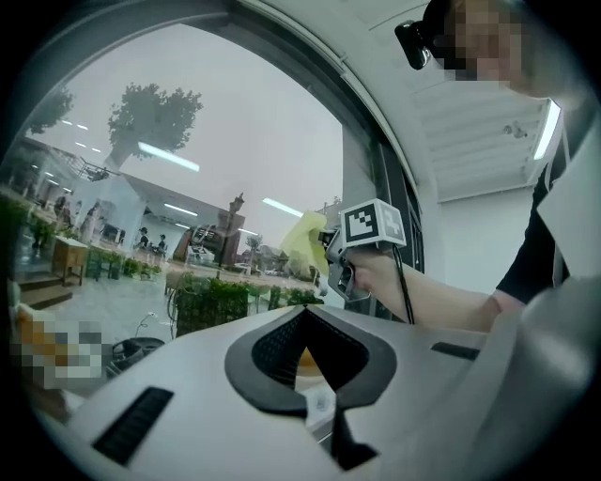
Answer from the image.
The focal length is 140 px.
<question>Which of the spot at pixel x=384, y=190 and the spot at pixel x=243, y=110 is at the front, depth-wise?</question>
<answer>The spot at pixel x=243, y=110.</answer>
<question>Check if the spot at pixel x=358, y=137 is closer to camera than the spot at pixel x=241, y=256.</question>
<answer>No.</answer>
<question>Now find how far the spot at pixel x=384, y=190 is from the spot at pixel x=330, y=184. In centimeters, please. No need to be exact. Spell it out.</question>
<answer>Fifty-two centimetres.</answer>
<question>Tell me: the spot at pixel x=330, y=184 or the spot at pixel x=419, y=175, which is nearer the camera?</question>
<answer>The spot at pixel x=330, y=184.</answer>
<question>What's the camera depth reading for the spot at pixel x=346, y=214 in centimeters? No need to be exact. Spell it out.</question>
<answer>Twenty-two centimetres.</answer>
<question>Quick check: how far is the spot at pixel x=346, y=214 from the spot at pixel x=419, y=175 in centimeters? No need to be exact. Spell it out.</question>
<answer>Two hundred two centimetres.</answer>
